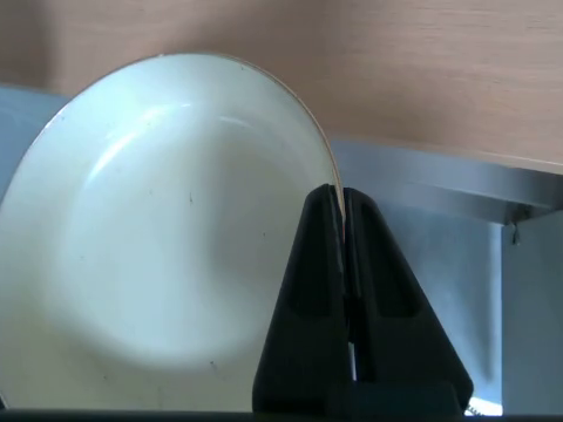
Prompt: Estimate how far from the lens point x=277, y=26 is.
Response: 22.4 cm.

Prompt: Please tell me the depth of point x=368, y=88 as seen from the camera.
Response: 20.1 cm.

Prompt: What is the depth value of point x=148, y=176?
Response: 17.9 cm.

